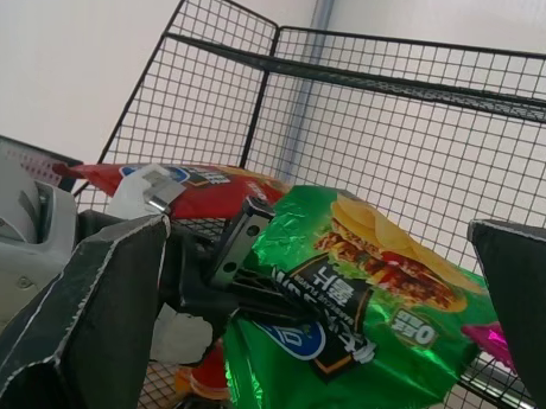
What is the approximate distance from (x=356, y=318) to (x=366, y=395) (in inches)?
1.18

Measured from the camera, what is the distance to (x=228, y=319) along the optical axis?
8.66 inches

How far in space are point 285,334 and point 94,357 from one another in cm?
15.5

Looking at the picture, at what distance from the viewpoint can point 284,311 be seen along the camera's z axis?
0.722 feet

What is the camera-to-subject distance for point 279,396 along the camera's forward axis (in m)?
0.203

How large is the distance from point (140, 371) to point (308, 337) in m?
0.135

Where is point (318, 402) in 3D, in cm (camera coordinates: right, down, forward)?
(1.9, 8.2, 19.7)

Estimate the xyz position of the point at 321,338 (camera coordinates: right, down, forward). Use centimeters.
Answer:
(2.1, 5.9, 20.9)

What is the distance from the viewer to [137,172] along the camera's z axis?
1.022 ft

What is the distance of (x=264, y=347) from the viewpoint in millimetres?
216

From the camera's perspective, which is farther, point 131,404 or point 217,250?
point 217,250

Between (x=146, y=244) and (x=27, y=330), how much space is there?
32 mm

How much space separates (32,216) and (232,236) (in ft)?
0.270

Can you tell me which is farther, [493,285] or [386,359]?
[386,359]

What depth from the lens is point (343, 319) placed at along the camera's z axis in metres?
0.205

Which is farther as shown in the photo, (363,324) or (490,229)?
(363,324)

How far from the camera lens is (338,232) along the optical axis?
24.1 cm

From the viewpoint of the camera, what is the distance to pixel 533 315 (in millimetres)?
81

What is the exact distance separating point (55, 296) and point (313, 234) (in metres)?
0.181

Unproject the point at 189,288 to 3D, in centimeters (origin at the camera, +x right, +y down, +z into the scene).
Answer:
(-3.8, 3.8, 21.6)

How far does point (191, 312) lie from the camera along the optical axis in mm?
214
